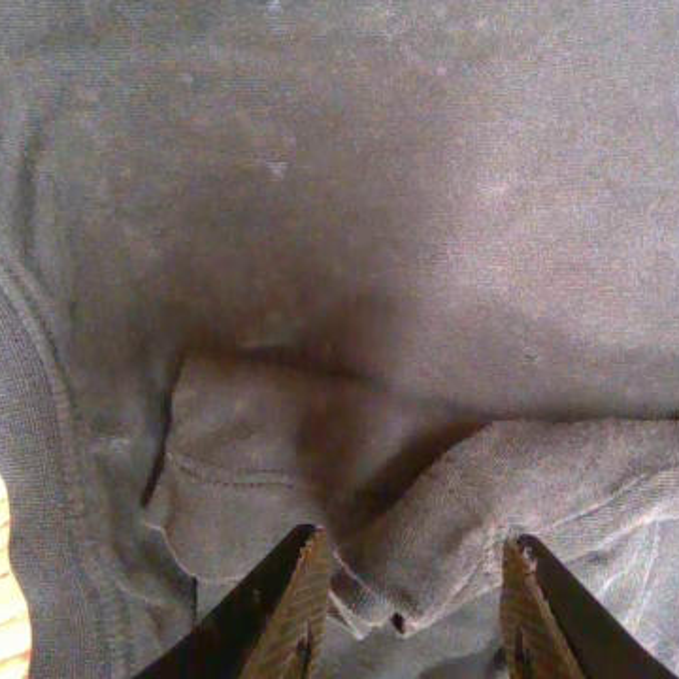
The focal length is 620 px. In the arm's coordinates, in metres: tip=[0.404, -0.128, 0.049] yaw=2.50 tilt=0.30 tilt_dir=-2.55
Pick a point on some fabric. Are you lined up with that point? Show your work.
Fabric: pixel (436, 276)
Going straight down, the gripper lands at: (391, 443)
Error right in the picture ≈ 0.010 m
Error up in the picture ≈ 0.040 m
Picture right, in the arm's axes = (cos(yaw), sin(yaw)) = (cos(2.50), sin(2.50)) = (-0.801, 0.598)
Picture up, in the arm's axes = (-sin(yaw), cos(yaw)) = (-0.598, -0.801)
Move = error right × picture right + error up × picture up = 0.010 × (-0.801, 0.598) + 0.040 × (-0.598, -0.801) = (-0.032, -0.026) m
New position = tip + move = (0.404, -0.128) + (-0.032, -0.026) = (0.372, -0.154) m
Distance to move = √((-0.032)² + (-0.026)²) = 0.041 m
Lined up (within 0.02 m)? 0.041 ≥ 0.02, so no
